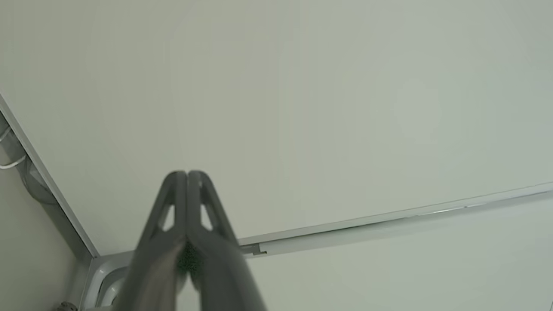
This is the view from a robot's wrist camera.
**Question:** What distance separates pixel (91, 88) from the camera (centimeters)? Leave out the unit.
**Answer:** 64.3

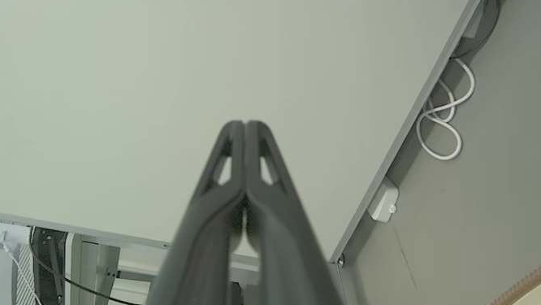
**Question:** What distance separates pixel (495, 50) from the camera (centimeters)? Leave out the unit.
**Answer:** 72.3

